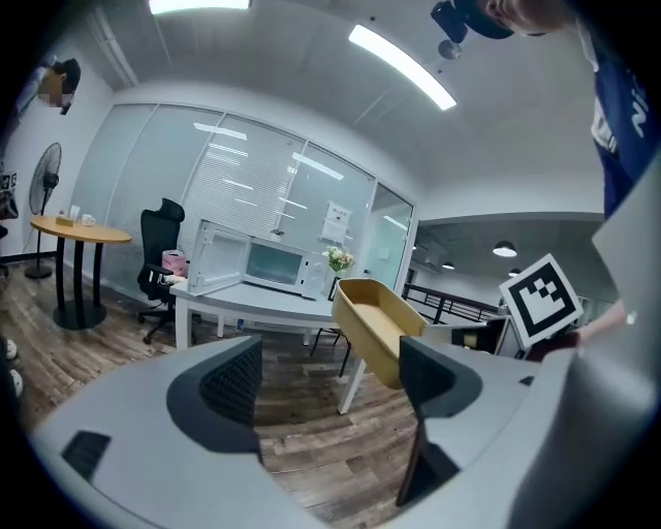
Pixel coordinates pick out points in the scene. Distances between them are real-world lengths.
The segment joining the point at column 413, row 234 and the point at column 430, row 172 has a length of 1.40 metres.
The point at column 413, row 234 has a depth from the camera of 2.53 metres.
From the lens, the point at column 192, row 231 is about 1.28 metres away.
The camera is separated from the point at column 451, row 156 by 2.11 metres.
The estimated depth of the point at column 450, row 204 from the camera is 2.10 metres.
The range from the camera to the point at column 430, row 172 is 2.53 metres.
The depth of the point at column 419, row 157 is 2.47 metres.
